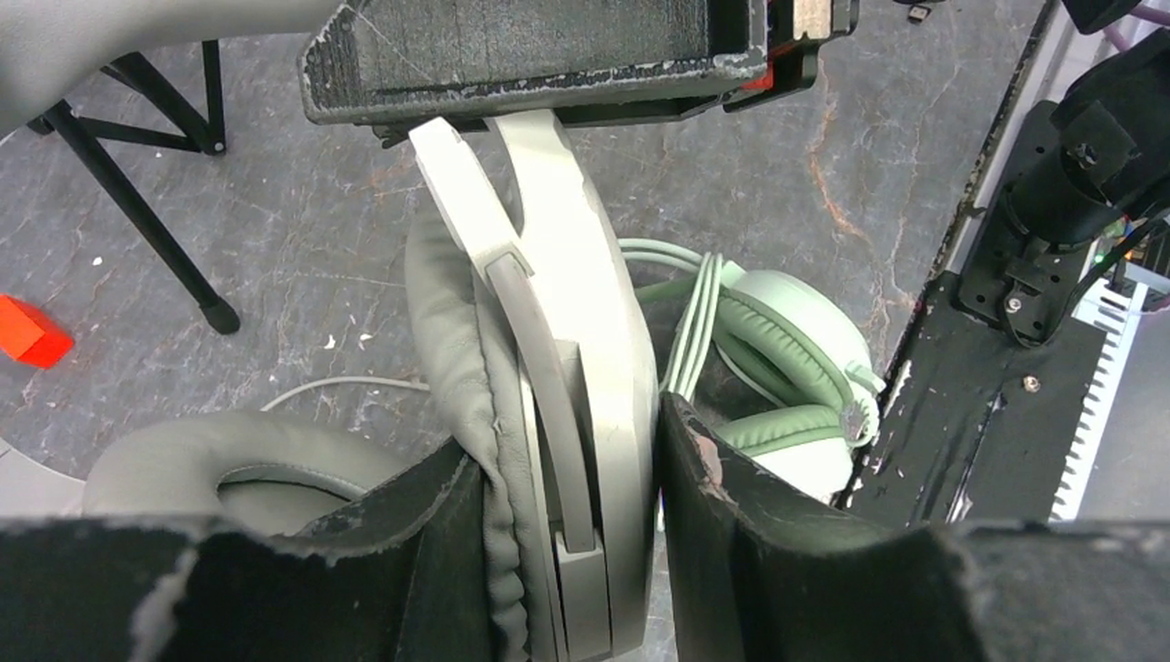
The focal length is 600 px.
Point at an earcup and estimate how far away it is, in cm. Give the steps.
Position in the image: (465, 348)
Opposite edges: (429, 213), (528, 585)
Span in pixels = √((528 − 429)² + (585 − 213)²) = 385 px
Actual span ≈ 7.6 cm
Distance from the camera = focal length × actual span ÷ span in pixels = 600 × 7.6 ÷ 385 = 11.8 cm
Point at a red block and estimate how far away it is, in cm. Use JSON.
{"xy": [35, 341], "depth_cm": 40.6}
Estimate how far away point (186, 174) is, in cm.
47.5
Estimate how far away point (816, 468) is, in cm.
29.9
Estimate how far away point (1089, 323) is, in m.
0.411
